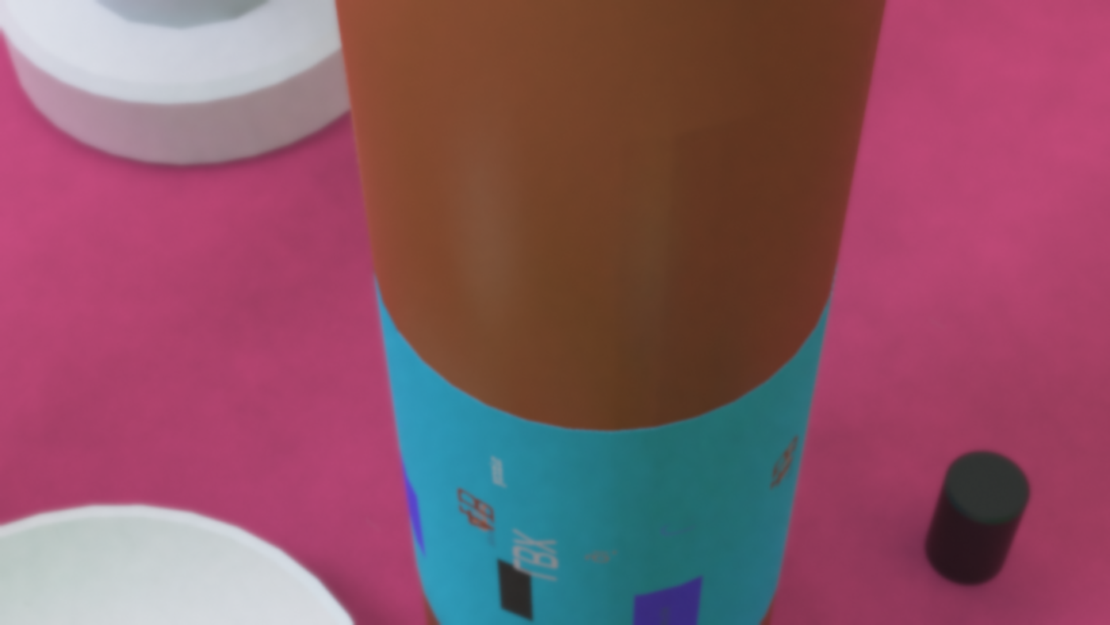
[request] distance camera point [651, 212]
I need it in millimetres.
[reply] about 274 mm
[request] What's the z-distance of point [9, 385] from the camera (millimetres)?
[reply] about 517 mm
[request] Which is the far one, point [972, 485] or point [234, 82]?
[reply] point [234, 82]
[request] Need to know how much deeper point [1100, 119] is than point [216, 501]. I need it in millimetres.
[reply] about 77 mm
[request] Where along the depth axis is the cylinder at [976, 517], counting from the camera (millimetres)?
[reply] about 450 mm
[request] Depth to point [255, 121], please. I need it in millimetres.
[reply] about 550 mm
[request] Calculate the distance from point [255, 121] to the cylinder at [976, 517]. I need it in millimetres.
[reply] about 242 mm
